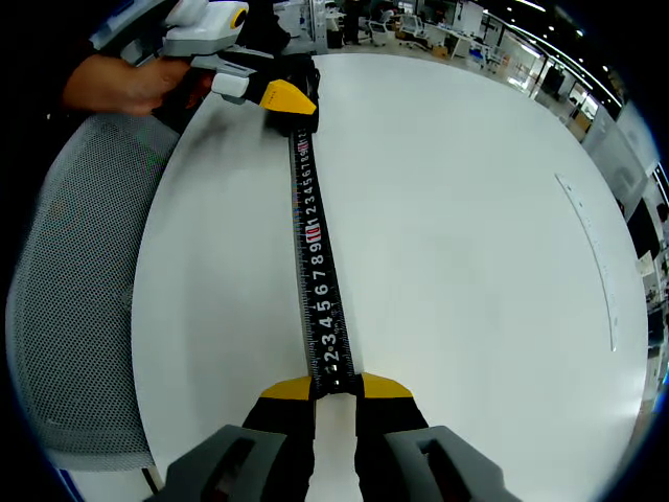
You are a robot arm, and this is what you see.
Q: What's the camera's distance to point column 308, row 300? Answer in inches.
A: 4.8 inches.
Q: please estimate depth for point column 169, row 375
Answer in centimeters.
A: 12.5 centimeters.
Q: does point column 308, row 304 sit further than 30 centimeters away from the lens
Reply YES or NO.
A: NO.
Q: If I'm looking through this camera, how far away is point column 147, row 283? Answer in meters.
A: 0.152 meters.
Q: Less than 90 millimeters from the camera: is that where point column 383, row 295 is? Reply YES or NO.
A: NO.
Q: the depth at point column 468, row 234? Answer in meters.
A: 0.155 meters.
